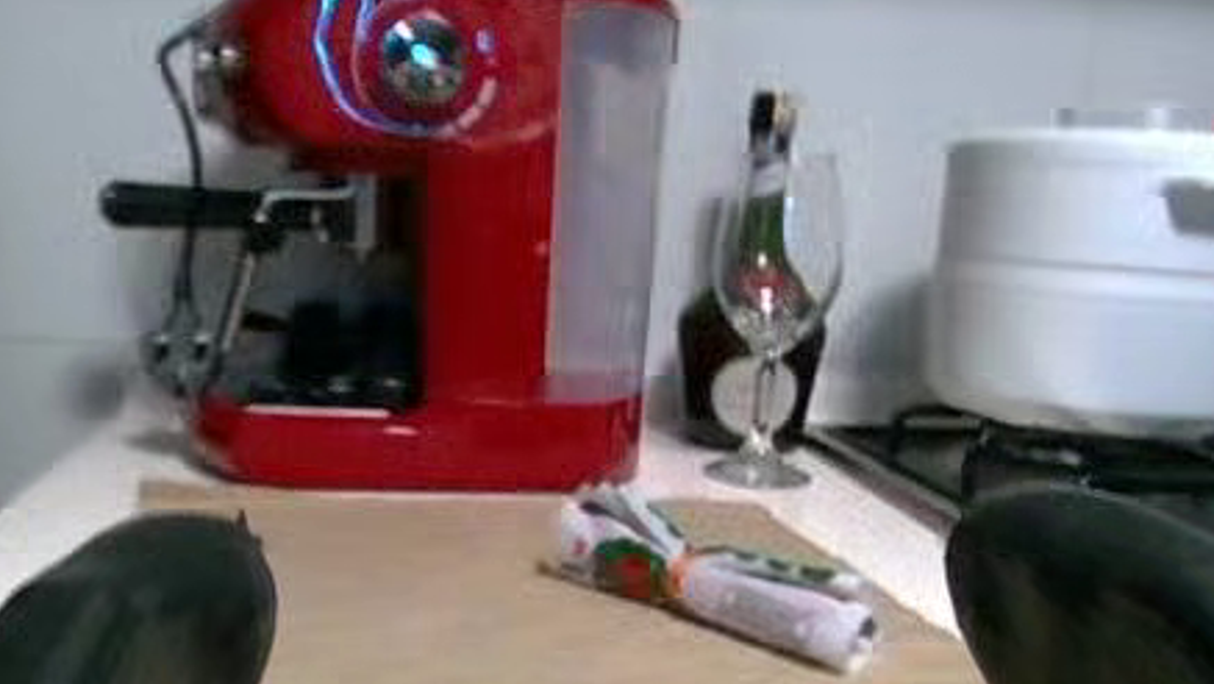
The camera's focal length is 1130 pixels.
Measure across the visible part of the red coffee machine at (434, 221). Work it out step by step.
Real span ≈ 28.7 cm
Opposite edges: (110, 191), (652, 242)
Apparent span = √((652 − 110)² + (242 − 191)²) = 544 px
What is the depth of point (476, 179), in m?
0.54
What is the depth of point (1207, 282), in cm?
57.1
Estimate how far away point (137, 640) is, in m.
0.07
